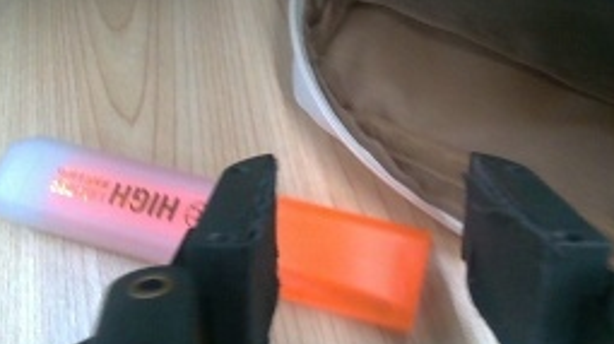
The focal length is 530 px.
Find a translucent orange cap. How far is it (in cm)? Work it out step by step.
Pixel: (355, 256)
Edges: (333, 312), (356, 216)
Apparent span = √((356 - 333)² + (312 - 216)²) = 99 px
Physical span ≈ 2.3 cm
Depth = focal length × physical span / apparent span = 530 × 2.3 / 99 = 12.3 cm
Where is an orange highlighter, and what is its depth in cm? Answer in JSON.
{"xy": [99, 198], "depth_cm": 13.5}
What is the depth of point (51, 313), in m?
0.14
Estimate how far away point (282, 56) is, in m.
0.17
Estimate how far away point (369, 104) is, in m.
0.15
